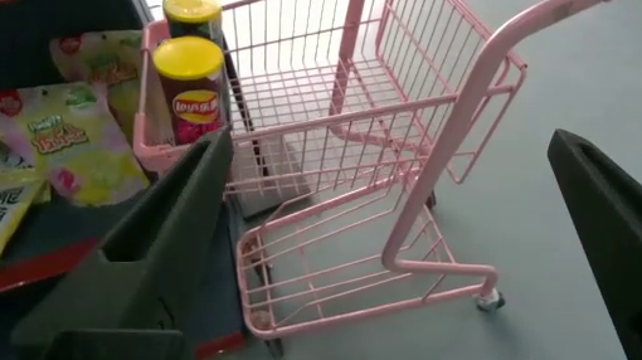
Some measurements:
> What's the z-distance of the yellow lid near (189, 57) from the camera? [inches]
16.8 in
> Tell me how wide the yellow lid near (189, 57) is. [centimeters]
6.9 cm
